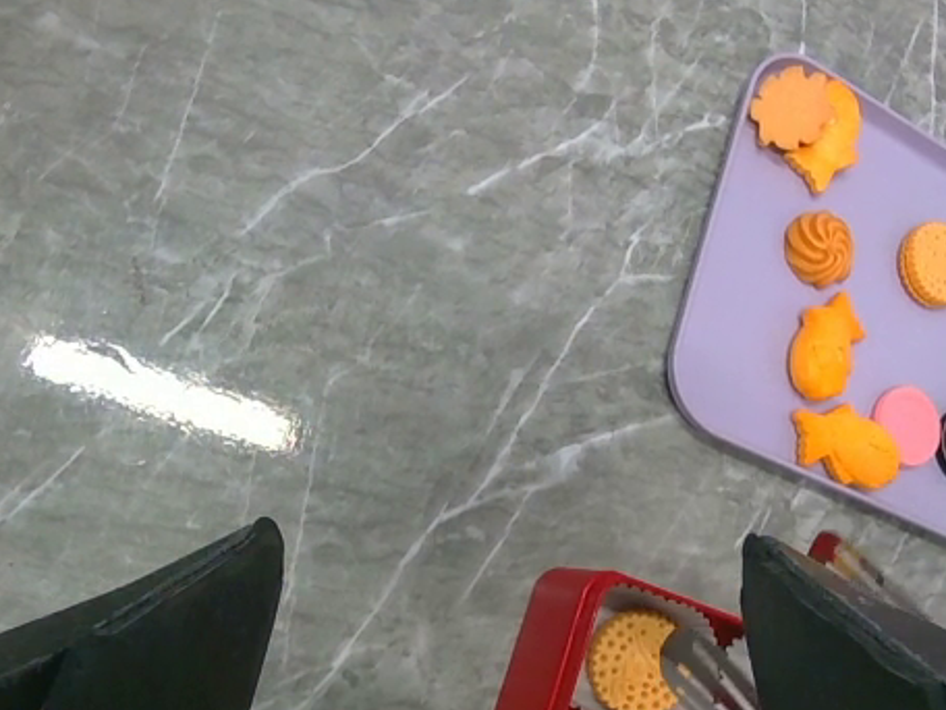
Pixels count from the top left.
Looking at the purple tray at pixel (743, 302), you'd find the gripper off to the left in this shot.
Relative to the orange fish-shaped cookie at pixel (859, 451), the gripper is on the left.
In image terms, the vertical direction the orange fish-shaped cookie at pixel (859, 451) must move to reach the purple tray at pixel (743, 302) is up.
